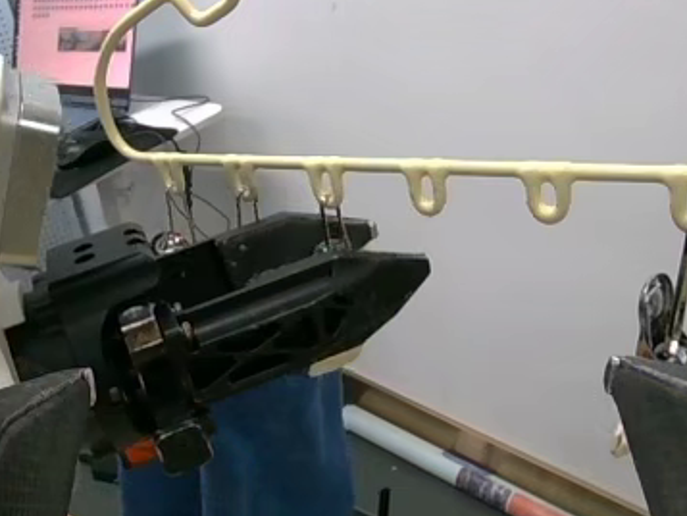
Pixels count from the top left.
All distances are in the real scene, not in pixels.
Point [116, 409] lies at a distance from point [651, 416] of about 14 centimeters.
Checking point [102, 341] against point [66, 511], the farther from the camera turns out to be point [102, 341].
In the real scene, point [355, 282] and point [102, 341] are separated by 7 centimeters, point to point.
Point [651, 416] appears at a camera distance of 10 centimeters.
